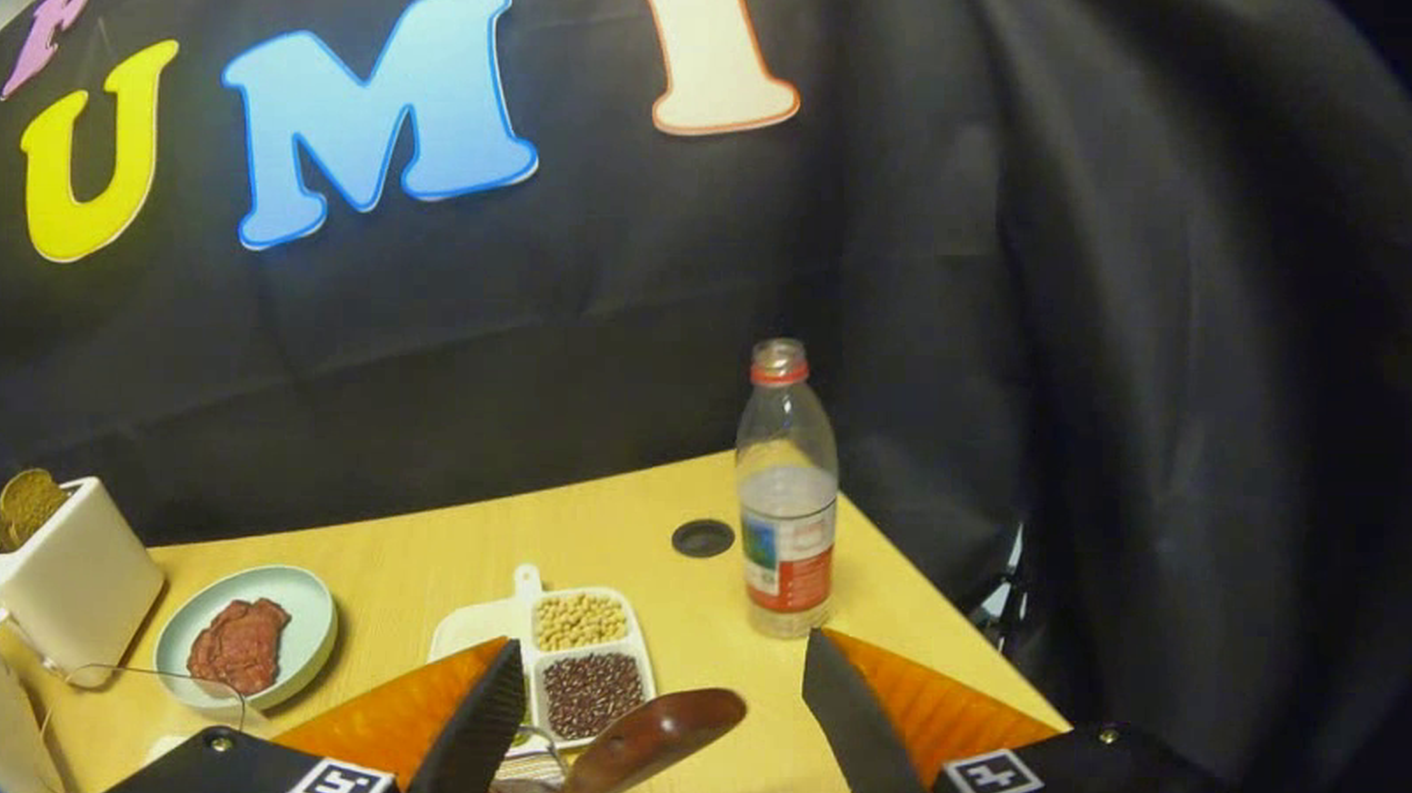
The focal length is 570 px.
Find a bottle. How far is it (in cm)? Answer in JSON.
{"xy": [788, 456], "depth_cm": 30.1}
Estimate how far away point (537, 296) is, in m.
0.579
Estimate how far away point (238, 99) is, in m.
0.427
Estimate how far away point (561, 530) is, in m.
0.533
